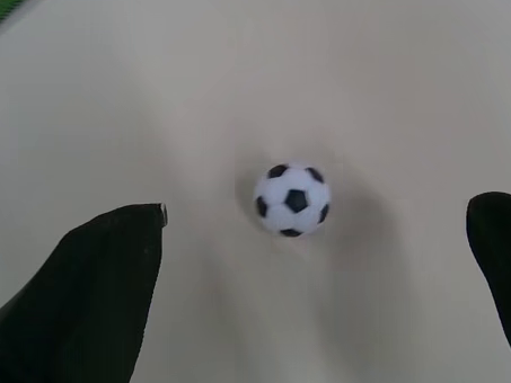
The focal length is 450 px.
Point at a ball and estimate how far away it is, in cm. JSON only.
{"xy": [292, 197], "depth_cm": 11.9}
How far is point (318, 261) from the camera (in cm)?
12.9
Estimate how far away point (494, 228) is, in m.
0.089
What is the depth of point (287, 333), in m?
0.121
